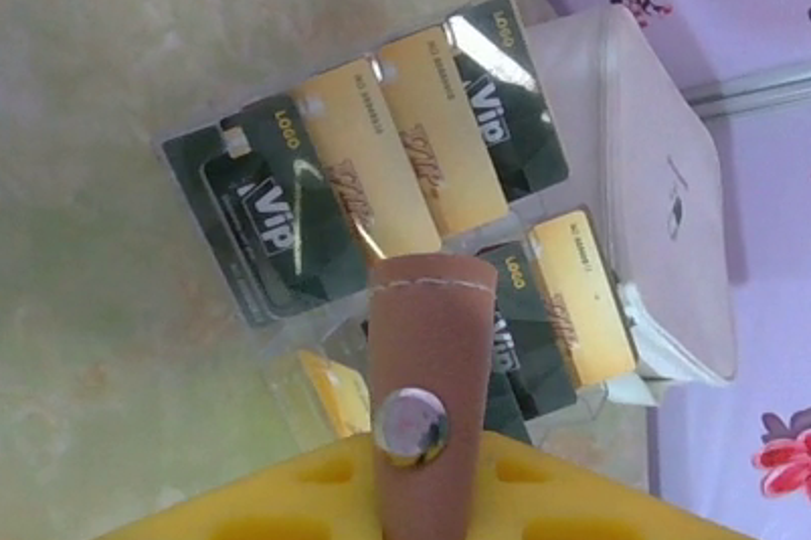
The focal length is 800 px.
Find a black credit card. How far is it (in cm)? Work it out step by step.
Pixel: (492, 61)
Opposite edges: (476, 4), (536, 191)
Size in the image = √((536 - 476)² + (191 - 4)²) = 196 px
Real size ≈ 8.5 cm
Depth = focal length × real size / size in the image = 800 × 8.5 / 196 = 34.7 cm
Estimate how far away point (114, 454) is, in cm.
26.9
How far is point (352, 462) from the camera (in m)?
0.083
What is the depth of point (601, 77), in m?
0.502
